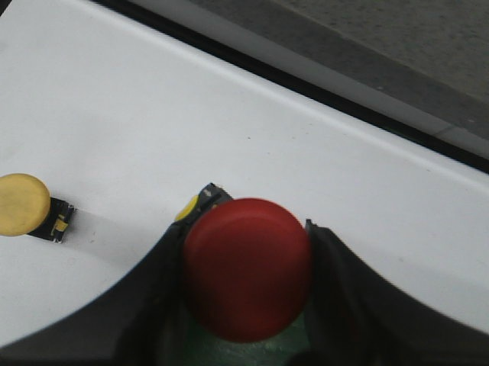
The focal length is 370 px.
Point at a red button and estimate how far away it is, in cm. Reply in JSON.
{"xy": [247, 249], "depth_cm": 10.5}
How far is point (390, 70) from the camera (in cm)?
29.1
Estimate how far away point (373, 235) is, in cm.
34.4
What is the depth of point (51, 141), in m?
0.310
